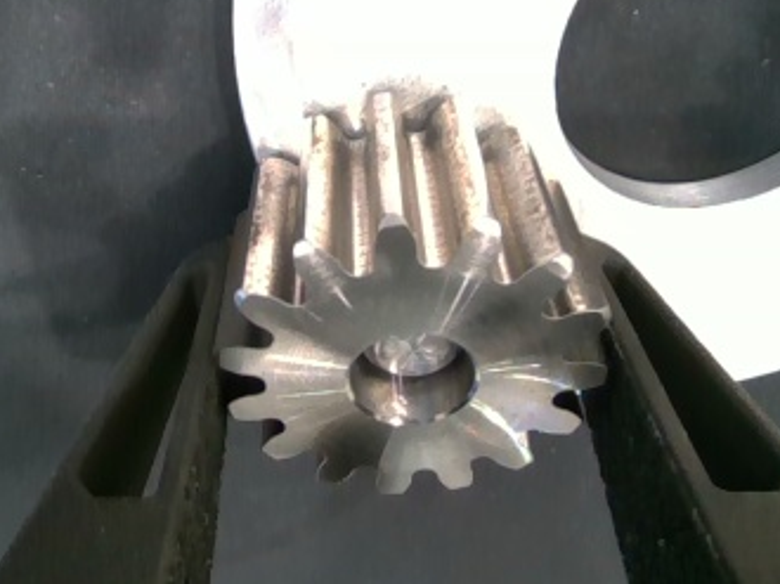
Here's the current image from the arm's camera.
need width of the gear at pixel (433,318)
Use mm. The true width of the gear at pixel (433,318) is 44 mm.
In this picture, how far from the camera is the gear at pixel (433,318)? Use mm. From the lens, the gear at pixel (433,318) is about 93 mm away.
